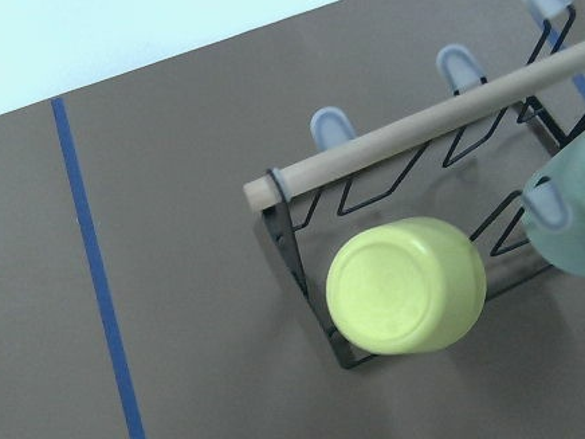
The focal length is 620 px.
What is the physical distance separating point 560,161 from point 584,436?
20.5cm

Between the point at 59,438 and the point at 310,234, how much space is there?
0.226 m

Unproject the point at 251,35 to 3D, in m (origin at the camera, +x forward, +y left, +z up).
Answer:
(0.540, 0.035, 0.160)

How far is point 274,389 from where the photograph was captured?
433 mm

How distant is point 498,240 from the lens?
18.09 inches

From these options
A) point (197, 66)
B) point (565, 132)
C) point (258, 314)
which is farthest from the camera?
point (197, 66)

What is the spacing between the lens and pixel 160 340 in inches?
17.75

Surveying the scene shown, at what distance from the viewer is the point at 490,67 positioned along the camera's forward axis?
0.516 m

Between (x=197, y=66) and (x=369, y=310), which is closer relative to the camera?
(x=369, y=310)

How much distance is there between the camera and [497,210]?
46.7cm

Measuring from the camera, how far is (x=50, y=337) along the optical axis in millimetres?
456

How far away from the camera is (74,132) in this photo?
51.7 centimetres

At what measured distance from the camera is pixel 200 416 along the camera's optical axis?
0.430 metres

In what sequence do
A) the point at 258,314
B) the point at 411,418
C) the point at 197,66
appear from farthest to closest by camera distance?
1. the point at 197,66
2. the point at 258,314
3. the point at 411,418

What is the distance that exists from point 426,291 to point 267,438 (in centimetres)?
18.2

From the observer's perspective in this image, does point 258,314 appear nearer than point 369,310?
No

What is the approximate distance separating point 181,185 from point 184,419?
176 mm

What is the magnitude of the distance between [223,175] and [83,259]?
4.88 inches

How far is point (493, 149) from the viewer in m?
0.489

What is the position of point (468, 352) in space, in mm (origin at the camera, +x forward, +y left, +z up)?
(435, -124, -93)

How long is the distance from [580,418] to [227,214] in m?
0.289

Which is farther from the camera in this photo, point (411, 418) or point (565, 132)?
point (565, 132)

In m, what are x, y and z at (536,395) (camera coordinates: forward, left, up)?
(0.422, -0.166, -0.120)
